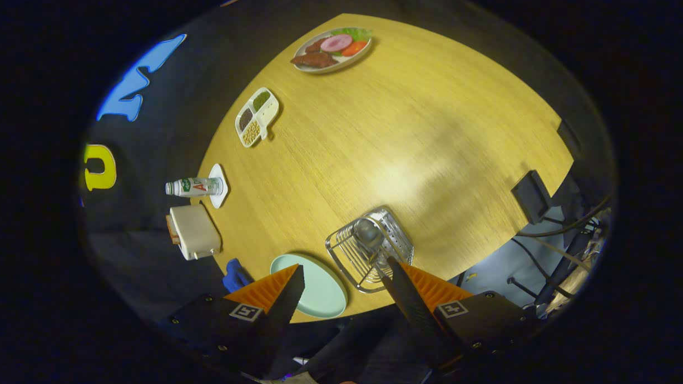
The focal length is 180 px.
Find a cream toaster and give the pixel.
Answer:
(193, 232)

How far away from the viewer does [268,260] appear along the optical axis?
16.18 inches

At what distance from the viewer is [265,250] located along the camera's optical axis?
41.6 cm

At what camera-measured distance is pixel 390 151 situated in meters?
0.279

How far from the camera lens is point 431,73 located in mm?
233

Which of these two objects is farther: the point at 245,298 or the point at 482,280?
the point at 482,280

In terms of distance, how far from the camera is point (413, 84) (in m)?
0.251

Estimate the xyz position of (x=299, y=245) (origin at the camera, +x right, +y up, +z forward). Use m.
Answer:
(-0.089, -0.128, 0.362)

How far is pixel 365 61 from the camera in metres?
0.283

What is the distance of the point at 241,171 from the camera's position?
1.490 feet

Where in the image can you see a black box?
(531,195)

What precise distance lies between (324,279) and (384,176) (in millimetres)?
257

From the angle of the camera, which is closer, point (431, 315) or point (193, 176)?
point (431, 315)

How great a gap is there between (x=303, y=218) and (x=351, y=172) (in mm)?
143

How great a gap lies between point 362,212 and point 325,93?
286mm

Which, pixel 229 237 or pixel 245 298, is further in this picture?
pixel 229 237

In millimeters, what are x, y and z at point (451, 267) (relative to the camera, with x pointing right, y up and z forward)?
(179, -140, 233)

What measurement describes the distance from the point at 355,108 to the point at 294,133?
14.3 cm

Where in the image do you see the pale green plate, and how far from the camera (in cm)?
[322, 295], 33.6 cm

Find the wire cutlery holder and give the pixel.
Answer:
(379, 240)

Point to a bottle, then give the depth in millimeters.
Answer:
[194, 185], 402 millimeters

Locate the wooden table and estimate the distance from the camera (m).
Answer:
(411, 135), 0.263 m

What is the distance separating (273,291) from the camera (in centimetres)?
9.4
